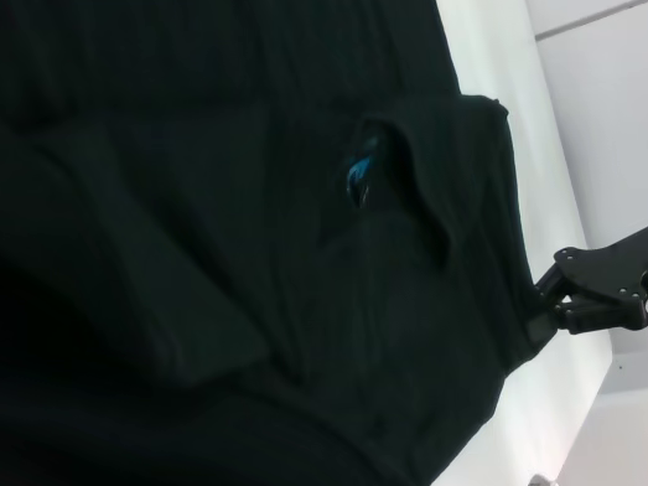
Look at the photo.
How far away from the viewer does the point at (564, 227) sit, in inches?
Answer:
32.0 inches.
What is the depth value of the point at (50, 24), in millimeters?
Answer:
230 millimeters.
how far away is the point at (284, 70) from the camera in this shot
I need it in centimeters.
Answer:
34.7 centimeters.
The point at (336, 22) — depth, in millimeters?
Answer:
408 millimeters.
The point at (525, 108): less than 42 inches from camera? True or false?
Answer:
True.
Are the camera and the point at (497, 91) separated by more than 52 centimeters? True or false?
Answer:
True.
